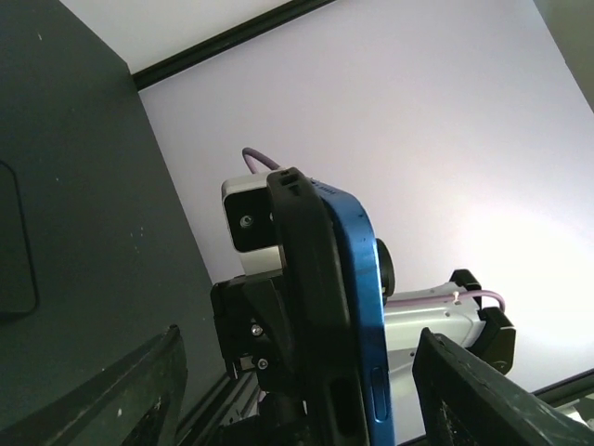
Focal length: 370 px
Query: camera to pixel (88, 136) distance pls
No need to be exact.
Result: 53 centimetres
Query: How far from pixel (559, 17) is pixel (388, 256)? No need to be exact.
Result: 85 centimetres
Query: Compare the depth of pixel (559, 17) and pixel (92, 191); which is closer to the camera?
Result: Pixel (92, 191)
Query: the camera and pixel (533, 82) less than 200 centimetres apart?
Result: Yes
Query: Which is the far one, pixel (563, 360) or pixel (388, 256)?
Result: Pixel (563, 360)
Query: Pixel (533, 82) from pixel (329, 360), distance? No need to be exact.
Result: 97 centimetres
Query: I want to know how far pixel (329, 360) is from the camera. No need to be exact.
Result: 10 centimetres
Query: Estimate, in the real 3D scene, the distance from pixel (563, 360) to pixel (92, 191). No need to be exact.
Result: 96 centimetres
